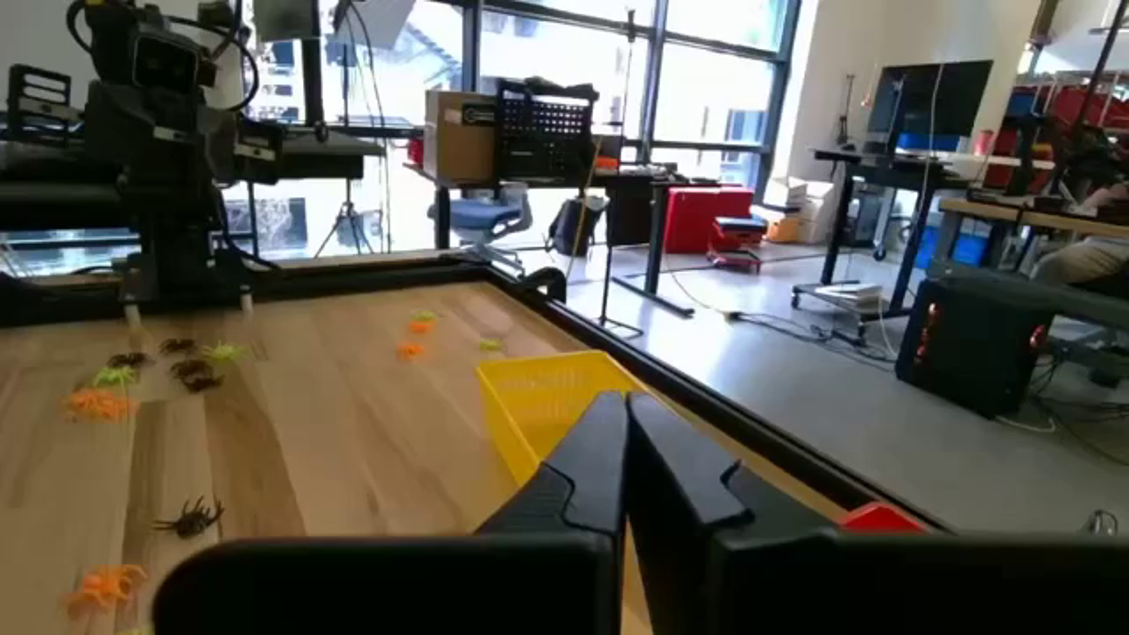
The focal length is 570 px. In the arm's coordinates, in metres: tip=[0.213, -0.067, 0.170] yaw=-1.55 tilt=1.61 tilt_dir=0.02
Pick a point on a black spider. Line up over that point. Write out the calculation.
Black spider: at (198, 519)
Where the gripper would land: below the image
Error right in the image ≈ -0.222 m
Error up in the image ≈ 0.184 m
Image right, in the arm's axes = (cos(yaw), sin(yaw)) = (cos(-1.55), sin(-1.55)) = (0.021, -1.000)
Image up, in the arm's axes = (-sin(yaw), cos(yaw)) = (1.000, 0.021)
Move = error right · image right + error up · image up = -0.222 · (0.021, -1.000) + 0.184 · (1.000, 0.021) = (0.179, 0.226) m
New position = tip + move = (0.213, -0.067) + (0.179, 0.226) = (0.392, 0.159) m
Length of the move = √(0.179² + 0.226²) = 0.288 m
Lined up to begin with (within 0.02 m)? 0.288 ≥ 0.02, so no
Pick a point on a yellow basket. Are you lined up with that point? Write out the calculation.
Yellow basket: at (538, 388)
Where the gripper would land: below the image
Error right in the image ≈ -0.029 m
Error up in the image ≈ 0.319 m
Image right, in the arm's axes = (cos(yaw), sin(yaw)) = (cos(-1.55), sin(-1.55)) = (0.021, -1.000)
Image up, in the arm's axes = (-sin(yaw), cos(yaw)) = (1.000, 0.021)
Move = error right · image right + error up · image up = -0.029 · (0.021, -1.000) + 0.319 · (1.000, 0.021) = (0.318, 0.036) m
New position = tip + move = (0.213, -0.067) + (0.318, 0.036) = (0.531, -0.031) m
Length of the move = √(0.318² + 0.036²) = 0.320 m
Lined up (within 0.02 m)? 0.320 ≥ 0.02, so no
